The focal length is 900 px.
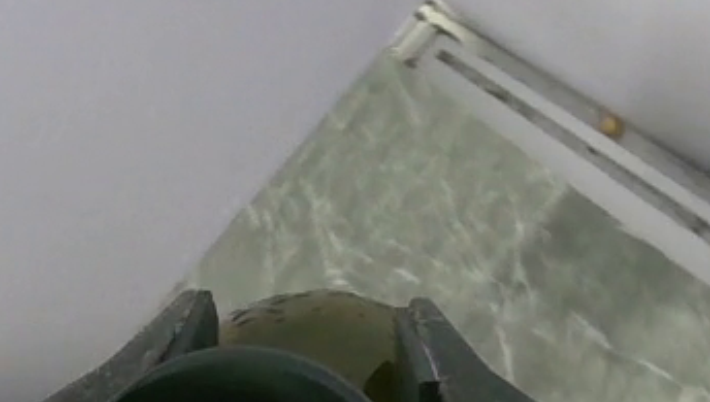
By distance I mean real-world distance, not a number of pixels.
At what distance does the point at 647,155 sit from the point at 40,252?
0.430 metres

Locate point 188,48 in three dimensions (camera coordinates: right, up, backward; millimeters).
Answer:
(-118, 108, -632)

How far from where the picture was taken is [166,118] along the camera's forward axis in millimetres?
651

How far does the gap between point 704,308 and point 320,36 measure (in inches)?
13.71

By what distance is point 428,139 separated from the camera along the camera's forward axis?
0.631 metres

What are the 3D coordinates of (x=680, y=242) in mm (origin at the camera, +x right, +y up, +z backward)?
(176, -22, -487)

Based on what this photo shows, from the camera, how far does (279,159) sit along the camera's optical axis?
0.716 meters

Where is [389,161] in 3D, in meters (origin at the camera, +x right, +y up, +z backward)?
(0.024, 0.028, -0.645)

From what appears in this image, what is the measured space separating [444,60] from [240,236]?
0.208 meters

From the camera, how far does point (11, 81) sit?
0.584 metres

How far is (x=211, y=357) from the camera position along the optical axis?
0.093 m

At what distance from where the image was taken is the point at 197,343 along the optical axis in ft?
0.410

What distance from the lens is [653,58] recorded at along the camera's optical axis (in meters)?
0.424

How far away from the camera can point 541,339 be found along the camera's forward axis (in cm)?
50.7

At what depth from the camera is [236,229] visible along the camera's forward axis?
27.84 inches

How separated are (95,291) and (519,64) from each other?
364 mm

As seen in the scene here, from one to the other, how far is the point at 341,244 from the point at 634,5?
0.995 feet
